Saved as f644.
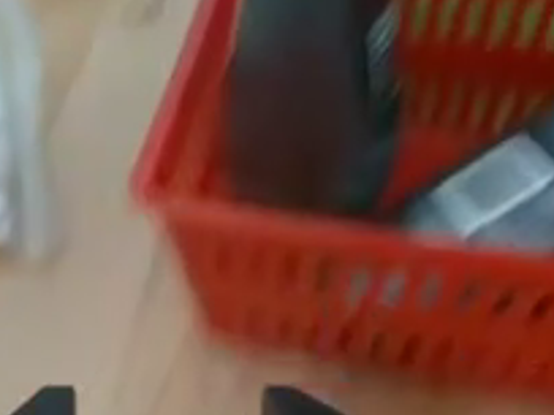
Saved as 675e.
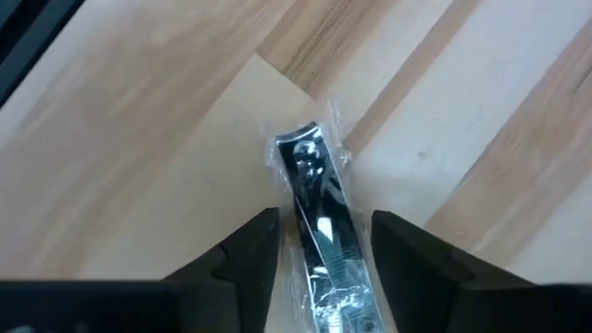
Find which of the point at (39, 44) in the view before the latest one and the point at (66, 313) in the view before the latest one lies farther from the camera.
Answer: Seen from the camera, of the point at (39, 44) in the view before the latest one and the point at (66, 313) in the view before the latest one the further one is the point at (39, 44) in the view before the latest one.
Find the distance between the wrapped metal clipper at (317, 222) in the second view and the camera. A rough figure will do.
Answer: Relative to the camera, the wrapped metal clipper at (317, 222) in the second view sits at a depth of 10 cm.
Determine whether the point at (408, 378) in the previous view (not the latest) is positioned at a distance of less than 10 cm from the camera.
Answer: Nope.
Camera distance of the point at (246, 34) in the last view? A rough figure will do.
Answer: The scene depth at the point at (246, 34) in the last view is 10 cm.
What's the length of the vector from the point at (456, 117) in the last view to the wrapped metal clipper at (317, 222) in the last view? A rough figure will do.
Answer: From the point at (456, 117) in the last view to the wrapped metal clipper at (317, 222) in the last view it is 6 cm.
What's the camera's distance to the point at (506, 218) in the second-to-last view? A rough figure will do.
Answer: The point at (506, 218) in the second-to-last view is at a depth of 21 cm.
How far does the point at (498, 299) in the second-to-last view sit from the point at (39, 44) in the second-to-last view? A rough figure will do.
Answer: The vector from the point at (39, 44) in the second-to-last view to the point at (498, 299) in the second-to-last view has a length of 20 cm.
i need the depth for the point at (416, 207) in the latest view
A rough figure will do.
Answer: Relative to the camera, the point at (416, 207) in the latest view sits at a depth of 11 cm.
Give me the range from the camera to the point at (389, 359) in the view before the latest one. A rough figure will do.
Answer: The image puts the point at (389, 359) in the view before the latest one at a depth of 21 cm.
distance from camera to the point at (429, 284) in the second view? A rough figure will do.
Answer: Judging by eye, the point at (429, 284) in the second view is 7 cm from the camera.
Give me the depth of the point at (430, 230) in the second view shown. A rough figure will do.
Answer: Judging by eye, the point at (430, 230) in the second view shown is 11 cm from the camera.
